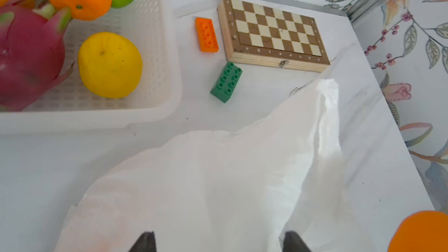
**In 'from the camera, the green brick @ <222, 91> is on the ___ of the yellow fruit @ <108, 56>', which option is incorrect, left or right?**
Left

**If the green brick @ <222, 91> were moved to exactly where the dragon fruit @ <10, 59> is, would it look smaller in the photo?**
No

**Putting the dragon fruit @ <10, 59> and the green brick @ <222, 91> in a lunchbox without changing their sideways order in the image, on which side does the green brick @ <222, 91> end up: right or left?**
Right

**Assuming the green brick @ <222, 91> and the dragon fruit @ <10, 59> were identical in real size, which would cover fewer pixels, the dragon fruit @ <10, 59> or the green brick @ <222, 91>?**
The green brick

